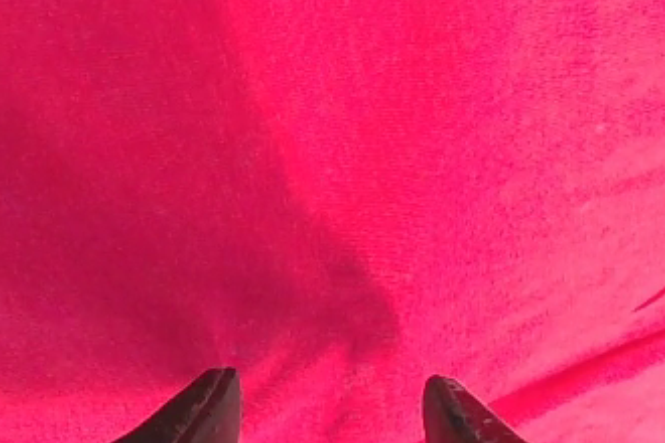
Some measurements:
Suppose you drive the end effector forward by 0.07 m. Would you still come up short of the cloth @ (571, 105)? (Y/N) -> N
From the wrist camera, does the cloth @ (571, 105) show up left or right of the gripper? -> To line up with the cloth @ (571, 105), the gripper must shift right.
